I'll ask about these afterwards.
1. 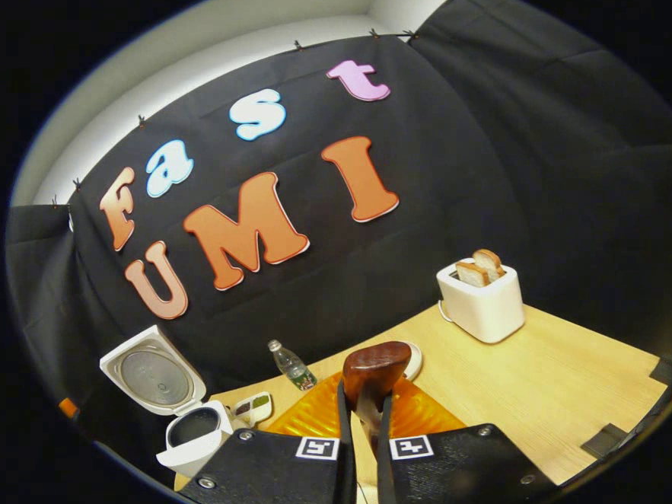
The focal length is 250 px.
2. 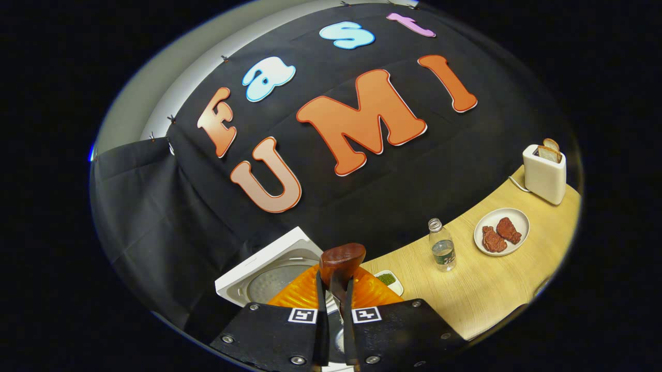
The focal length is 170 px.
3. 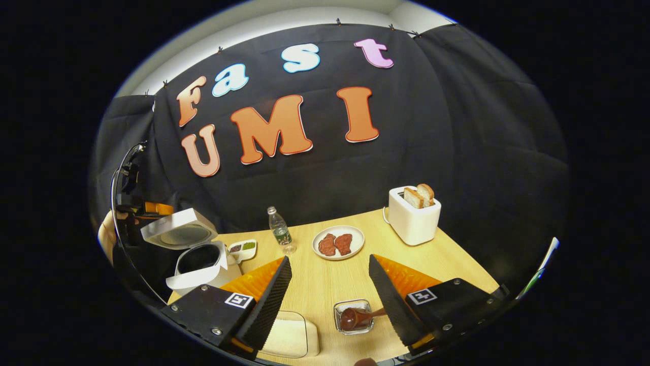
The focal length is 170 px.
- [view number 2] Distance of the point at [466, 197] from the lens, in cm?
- 52.6 centimetres from the camera.
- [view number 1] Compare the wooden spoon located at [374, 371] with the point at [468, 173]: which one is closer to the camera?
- The nearer one is the wooden spoon located at [374, 371].
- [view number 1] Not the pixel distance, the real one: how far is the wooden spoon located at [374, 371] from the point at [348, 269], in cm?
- 66.4 centimetres
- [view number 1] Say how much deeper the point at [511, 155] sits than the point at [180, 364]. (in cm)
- Roughly 21.5 centimetres farther from the camera.
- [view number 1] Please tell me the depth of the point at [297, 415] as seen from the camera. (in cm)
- Close to 8.3 centimetres.
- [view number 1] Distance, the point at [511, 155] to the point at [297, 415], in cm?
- Estimated: 95.1 centimetres.
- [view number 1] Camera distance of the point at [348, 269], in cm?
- Approximately 75.6 centimetres.
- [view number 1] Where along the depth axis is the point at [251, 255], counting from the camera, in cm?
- Somewhere near 74.0 centimetres.
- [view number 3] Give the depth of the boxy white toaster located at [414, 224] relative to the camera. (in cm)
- It's about 42.1 centimetres away.
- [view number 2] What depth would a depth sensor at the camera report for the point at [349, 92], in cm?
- The camera is 46.0 centimetres from the point at [349, 92].
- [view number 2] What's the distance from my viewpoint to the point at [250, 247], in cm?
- Roughly 78.9 centimetres.
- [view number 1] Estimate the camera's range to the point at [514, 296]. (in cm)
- I'd say 36.9 centimetres.
